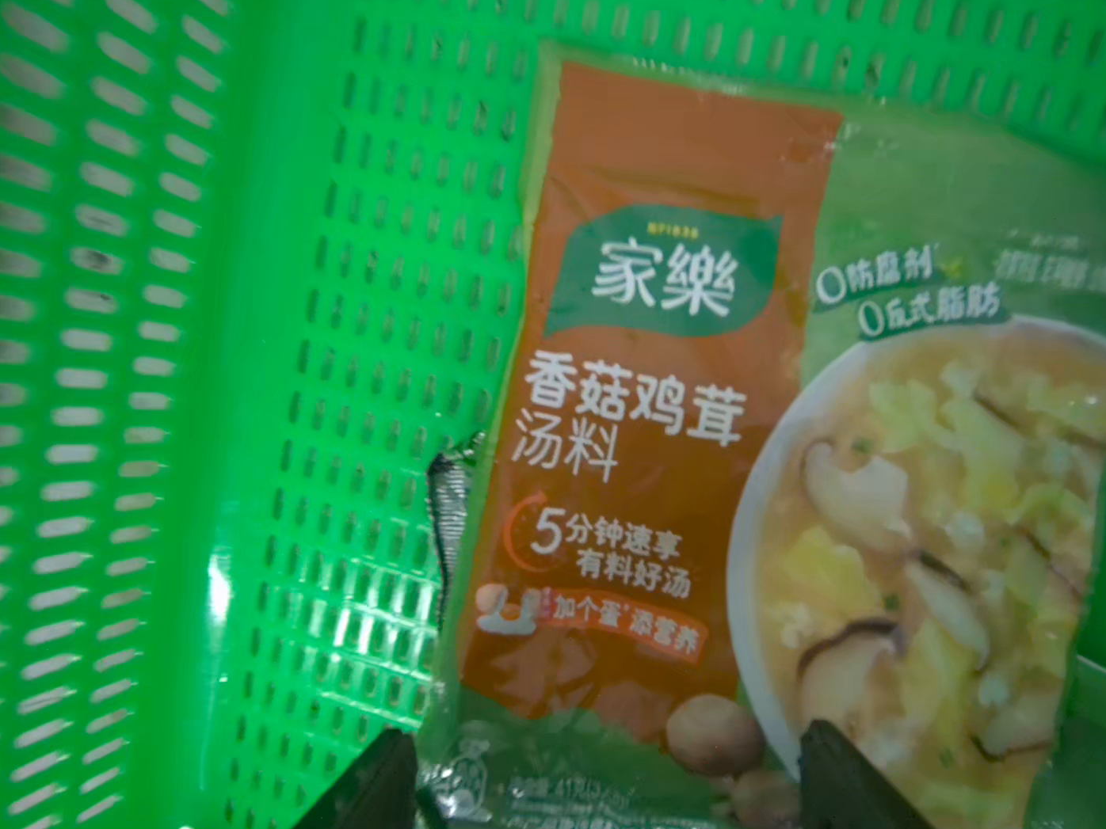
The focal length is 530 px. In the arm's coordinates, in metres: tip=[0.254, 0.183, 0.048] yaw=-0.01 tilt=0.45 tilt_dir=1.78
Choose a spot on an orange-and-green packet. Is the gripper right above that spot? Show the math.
Orange-and-green packet: pixel (671, 437)
Where the gripper would land: (611, 709)
Offset right in the image ≈ 0.011 m
Offset up in the image ≈ 0.052 m
Image right, in the arm's axes = (cos(yaw), sin(yaw)) = (cos(-0.01), sin(-0.01)) = (1.000, -0.010)
Image up, in the arm's axes = (-sin(yaw), cos(yaw)) = (0.010, 1.000)
Move = offset right × image right + offset up × image up = 0.011 × (1.000, -0.010) + 0.052 × (0.010, 1.000) = (0.012, 0.052) m
New position = tip + move = (0.254, 0.183) + (0.012, 0.052) = (0.266, 0.235) m
Length of the move = √(0.012² + 0.052²) = 0.053 m
Lined up (within 0.02 m)? 0.053 ≥ 0.02, so no
